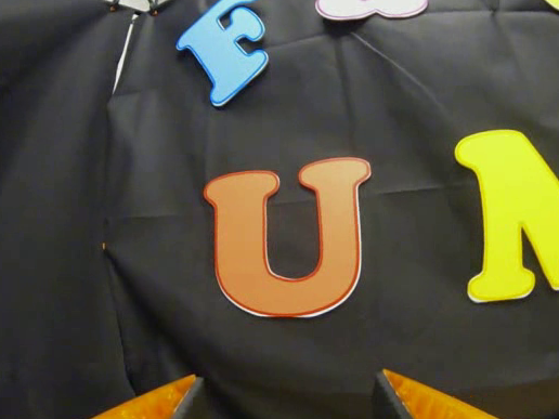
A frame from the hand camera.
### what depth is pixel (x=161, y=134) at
Approx. 69.1 cm

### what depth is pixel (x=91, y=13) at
Approx. 69.1 cm

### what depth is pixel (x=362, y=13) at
Approx. 53.0 cm

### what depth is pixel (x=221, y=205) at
Approx. 59.3 cm

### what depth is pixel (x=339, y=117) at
Approx. 54.3 cm

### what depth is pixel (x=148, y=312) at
Approx. 61.5 cm

